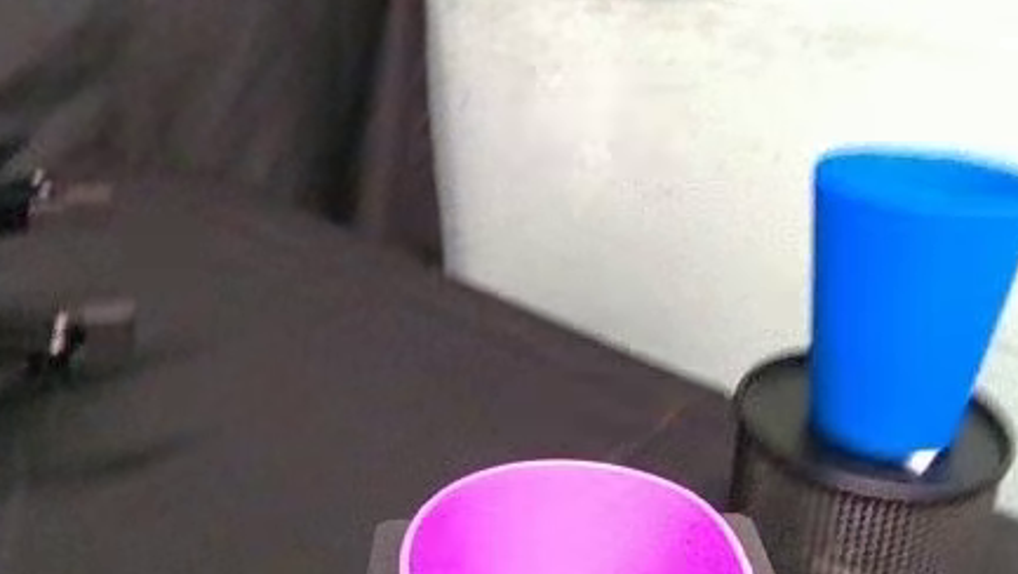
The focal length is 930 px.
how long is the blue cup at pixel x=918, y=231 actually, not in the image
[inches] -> 3.9 inches
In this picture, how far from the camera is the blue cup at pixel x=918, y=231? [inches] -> 9.6 inches
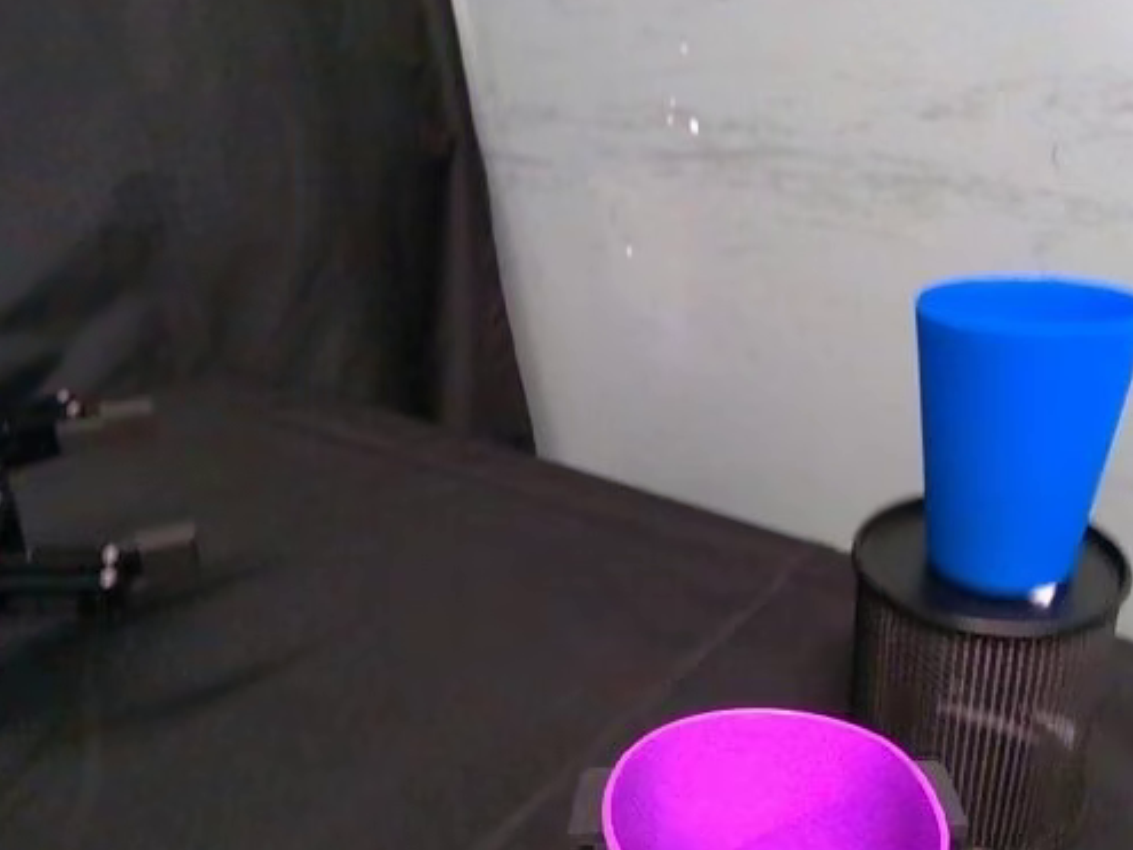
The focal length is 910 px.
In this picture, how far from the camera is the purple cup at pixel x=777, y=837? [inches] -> 6.5 inches
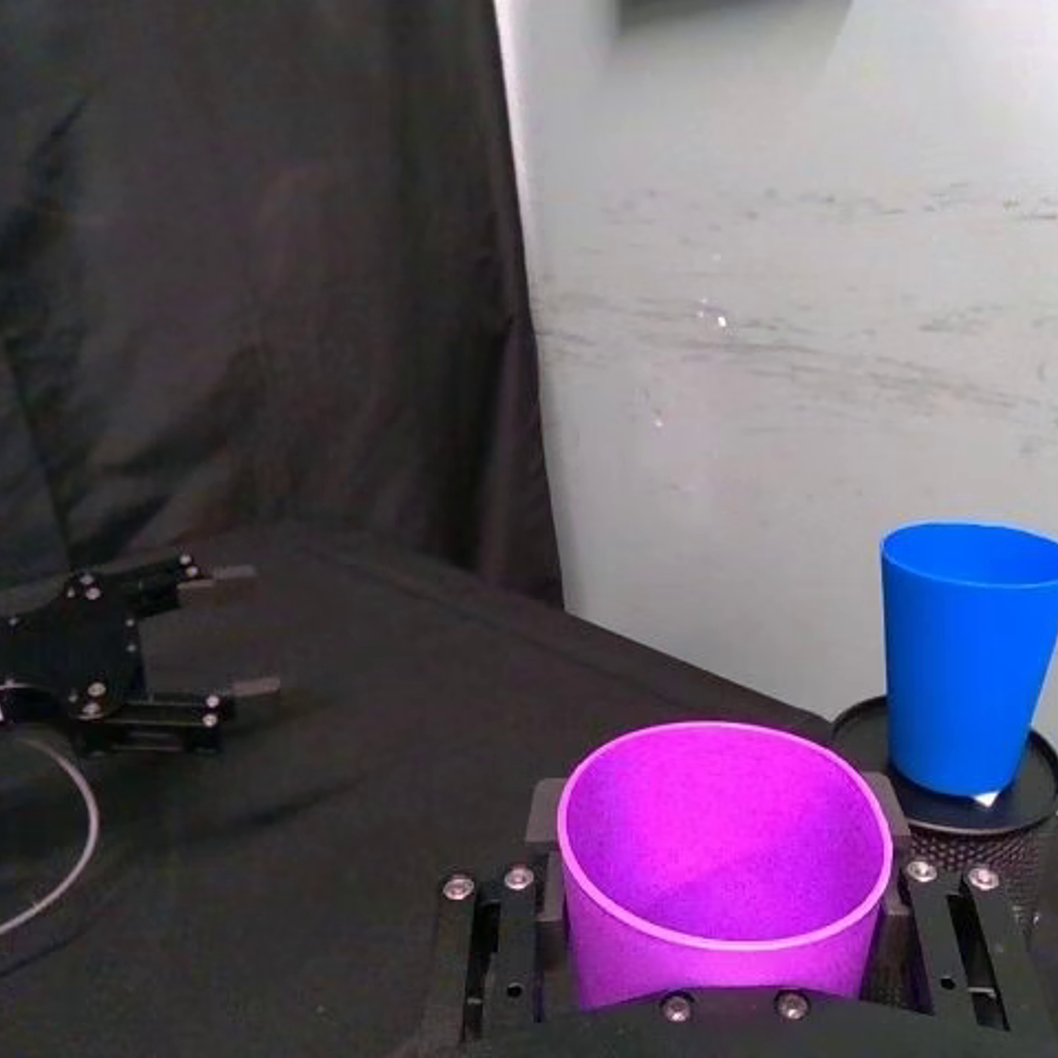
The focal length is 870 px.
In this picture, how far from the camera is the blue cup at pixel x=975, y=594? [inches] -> 10.4 inches
